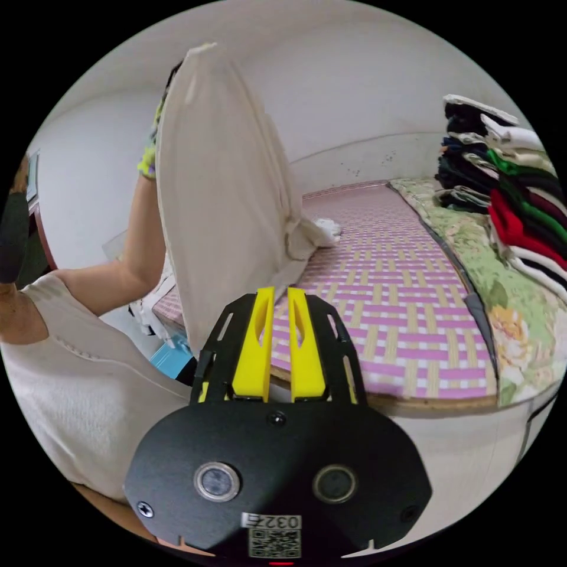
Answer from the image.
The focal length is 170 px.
From where this photo was taken, how far away is the surface at <332, 231>?
[A] 32 cm
[B] 63 cm
[B] 63 cm

From where this photo was taken, how far away is the surface at <321, 289>?
[A] 26 cm
[B] 38 cm
[B] 38 cm

From where this photo was taken, how far away is the surface at <326, 293>?
[A] 37 cm
[B] 20 cm
[A] 37 cm

Report the point-to-point distance between the surface at <332, 231> and the surface at <326, 293>.
[A] 37 cm
[B] 67 cm
[A] 37 cm

